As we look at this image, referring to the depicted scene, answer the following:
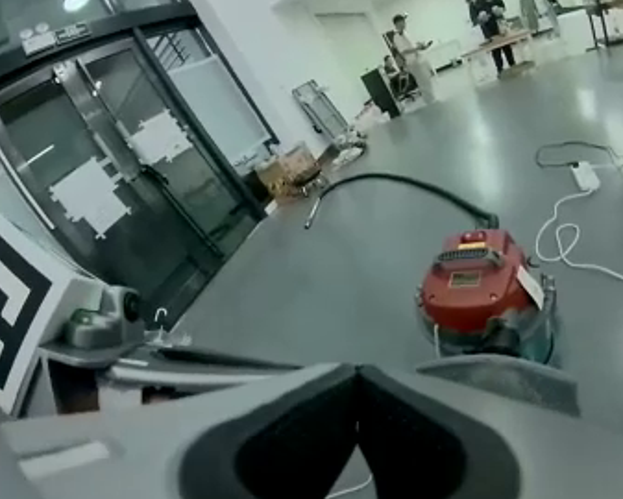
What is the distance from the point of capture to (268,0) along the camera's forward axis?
3217 millimetres

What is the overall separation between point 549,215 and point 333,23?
239.26 inches

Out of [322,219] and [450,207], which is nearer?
[450,207]

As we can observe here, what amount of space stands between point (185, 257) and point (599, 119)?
343.6 centimetres

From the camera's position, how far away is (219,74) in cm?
302.0

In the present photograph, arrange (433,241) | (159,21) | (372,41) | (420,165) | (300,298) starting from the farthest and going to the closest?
(372,41) > (159,21) > (420,165) > (300,298) > (433,241)

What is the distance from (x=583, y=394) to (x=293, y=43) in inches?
185.81

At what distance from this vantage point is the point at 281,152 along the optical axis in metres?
3.181

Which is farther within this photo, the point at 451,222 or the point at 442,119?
the point at 442,119

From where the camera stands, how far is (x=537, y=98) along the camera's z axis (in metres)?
1.766

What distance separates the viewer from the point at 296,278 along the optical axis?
179.0 centimetres

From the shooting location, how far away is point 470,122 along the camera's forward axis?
211.9 cm

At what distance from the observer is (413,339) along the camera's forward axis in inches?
37.61

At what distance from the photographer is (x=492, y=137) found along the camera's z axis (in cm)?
169.9

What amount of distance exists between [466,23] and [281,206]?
7.475 m

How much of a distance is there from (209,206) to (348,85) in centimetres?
349.1

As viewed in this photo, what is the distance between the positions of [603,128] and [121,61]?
3.924 metres

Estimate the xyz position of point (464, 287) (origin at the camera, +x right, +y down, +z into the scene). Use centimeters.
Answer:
(28.8, 7.6, 47.9)

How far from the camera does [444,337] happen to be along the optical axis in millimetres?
513

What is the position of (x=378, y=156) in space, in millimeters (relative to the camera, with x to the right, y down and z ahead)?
(679, -976, 2745)

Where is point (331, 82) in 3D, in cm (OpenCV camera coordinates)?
(26.9, -276.9, 416.5)

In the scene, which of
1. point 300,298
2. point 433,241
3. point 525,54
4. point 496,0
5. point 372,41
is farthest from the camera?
point 372,41

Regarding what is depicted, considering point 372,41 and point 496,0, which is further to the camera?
point 372,41
